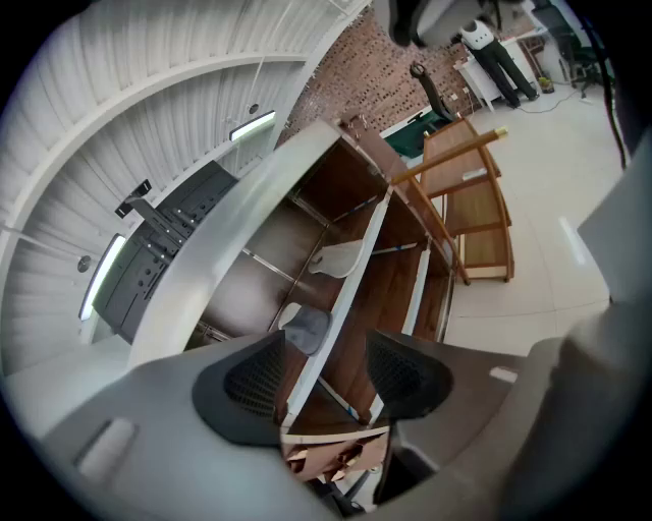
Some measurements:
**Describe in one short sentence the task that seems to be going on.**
A gripper seems to be reaching into a cabinet to pick up or place items.

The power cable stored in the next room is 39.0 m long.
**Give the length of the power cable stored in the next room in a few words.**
39.0 m

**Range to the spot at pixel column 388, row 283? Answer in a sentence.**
The spot at pixel column 388, row 283 lies at roughly 64.9 centimeters from the camera.

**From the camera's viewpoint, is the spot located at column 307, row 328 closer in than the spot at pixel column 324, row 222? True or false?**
true

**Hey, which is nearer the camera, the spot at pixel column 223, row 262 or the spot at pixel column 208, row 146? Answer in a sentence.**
Comparing the spot at pixel column 223, row 262 with the spot at pixel column 208, row 146, the nearer to the camera is the spot at pixel column 223, row 262.

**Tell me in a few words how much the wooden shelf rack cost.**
Can't tell from the photo

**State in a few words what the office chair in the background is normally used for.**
Sitting on at a desk

